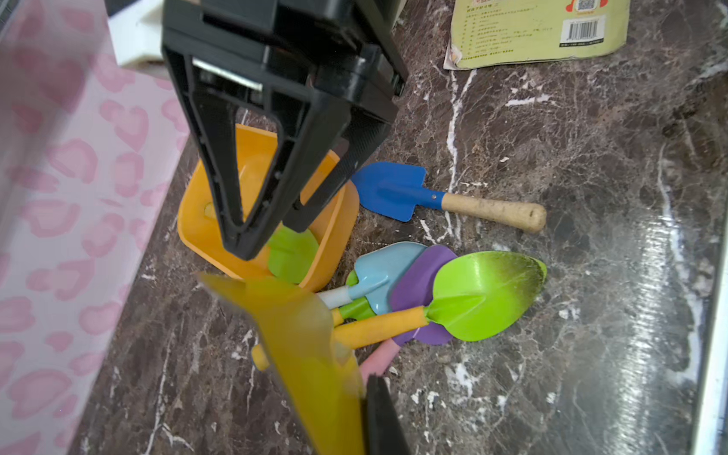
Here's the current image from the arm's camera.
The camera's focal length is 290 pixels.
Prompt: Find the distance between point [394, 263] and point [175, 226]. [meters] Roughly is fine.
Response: 0.41 m

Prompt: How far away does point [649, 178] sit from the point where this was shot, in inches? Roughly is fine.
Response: 10 in

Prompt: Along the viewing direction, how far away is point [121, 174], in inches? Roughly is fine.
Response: 20 in

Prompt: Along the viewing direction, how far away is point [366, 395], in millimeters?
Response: 85 mm

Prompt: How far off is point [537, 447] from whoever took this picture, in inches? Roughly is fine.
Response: 9 in

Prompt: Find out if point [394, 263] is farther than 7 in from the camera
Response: yes

